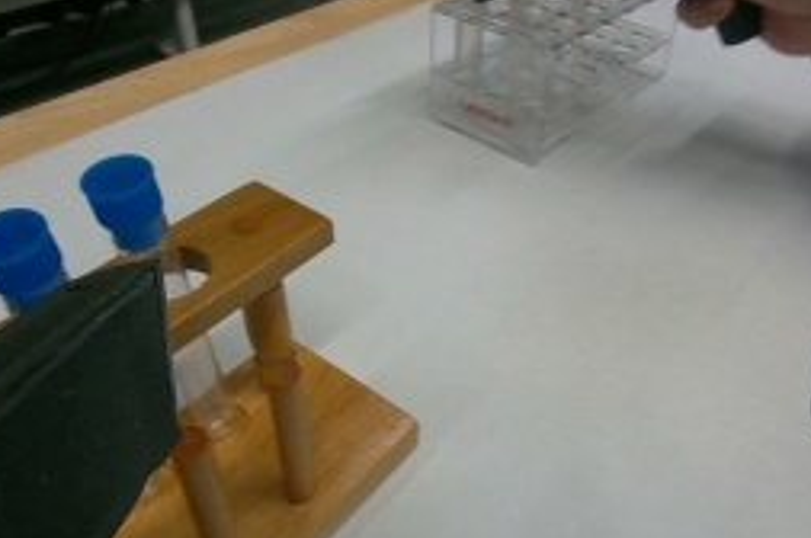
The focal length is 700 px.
Q: Suppose a robot must pull the blue cap located at (120, 187), not push it, so it ends up further off-centre in the image. Which side of the blue cap located at (120, 187) should the gripper hold, right or left?
[A] right [B] left
A: B
Q: Scanning this image left to right, as in English, would you reach the blue cap located at (120, 187) after or before the centre?
[A] after [B] before
A: B
